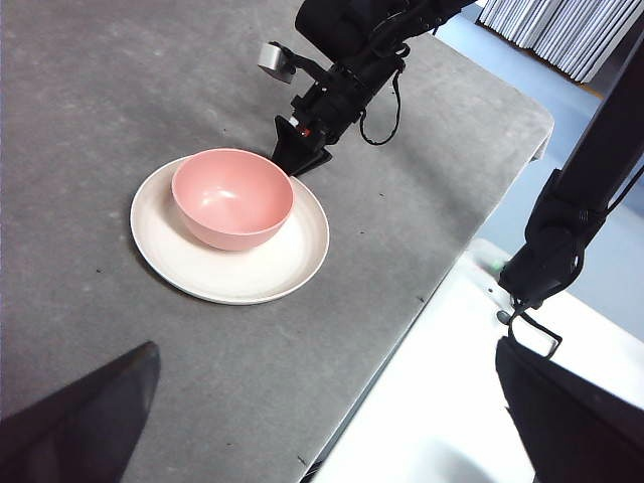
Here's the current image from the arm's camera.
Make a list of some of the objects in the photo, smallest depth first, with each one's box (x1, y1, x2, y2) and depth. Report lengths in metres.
white plate: [131, 158, 329, 305]; 0.466 m
pink bowl: [172, 148, 294, 251]; 0.511 m

